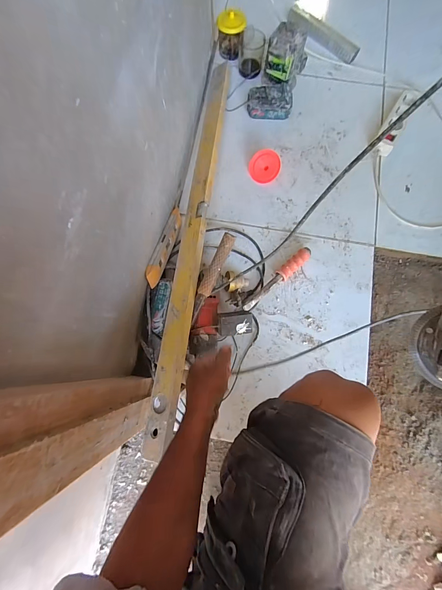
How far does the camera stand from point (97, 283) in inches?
15.30

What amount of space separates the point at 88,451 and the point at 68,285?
0.190m

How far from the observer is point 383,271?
74.0cm

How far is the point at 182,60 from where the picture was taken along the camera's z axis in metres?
0.587

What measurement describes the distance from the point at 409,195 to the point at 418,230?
0.378 feet

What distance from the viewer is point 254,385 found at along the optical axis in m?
0.635

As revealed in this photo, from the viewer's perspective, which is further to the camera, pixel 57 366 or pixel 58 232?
pixel 57 366

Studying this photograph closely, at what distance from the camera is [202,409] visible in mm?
379

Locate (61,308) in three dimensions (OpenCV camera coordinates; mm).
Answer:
(-176, 15, 318)

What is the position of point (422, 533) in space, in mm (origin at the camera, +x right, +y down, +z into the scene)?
(423, 500, 605)

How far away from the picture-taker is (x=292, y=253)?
2.333ft

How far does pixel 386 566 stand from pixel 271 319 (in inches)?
21.76

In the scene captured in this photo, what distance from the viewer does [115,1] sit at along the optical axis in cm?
32.0

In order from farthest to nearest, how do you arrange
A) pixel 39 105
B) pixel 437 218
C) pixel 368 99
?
pixel 368 99
pixel 437 218
pixel 39 105

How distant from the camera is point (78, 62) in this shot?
27.4 cm

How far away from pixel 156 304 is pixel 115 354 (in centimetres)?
14.6

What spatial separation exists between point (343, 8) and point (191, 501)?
141.6 centimetres

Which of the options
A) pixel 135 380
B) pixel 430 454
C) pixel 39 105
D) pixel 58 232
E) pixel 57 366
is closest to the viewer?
pixel 39 105

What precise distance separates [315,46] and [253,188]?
0.506m

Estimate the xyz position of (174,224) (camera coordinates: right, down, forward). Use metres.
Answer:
(-0.111, -0.165, 0.678)

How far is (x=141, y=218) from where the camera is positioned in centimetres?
51.1

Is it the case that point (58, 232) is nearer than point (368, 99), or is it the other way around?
point (58, 232)

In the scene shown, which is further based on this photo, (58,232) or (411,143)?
(411,143)
